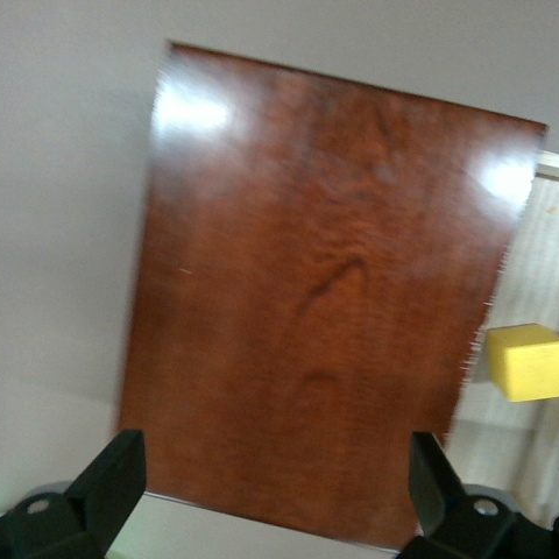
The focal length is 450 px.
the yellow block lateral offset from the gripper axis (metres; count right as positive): 0.191
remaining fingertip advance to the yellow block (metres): 0.200
